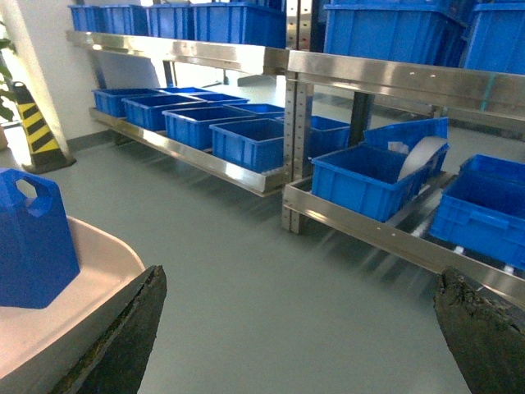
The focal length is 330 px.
Please estimate the fingertips' distance from the beige tray seen at (x=43, y=357). Measure in centimeters.
Answer: ~6.5 cm
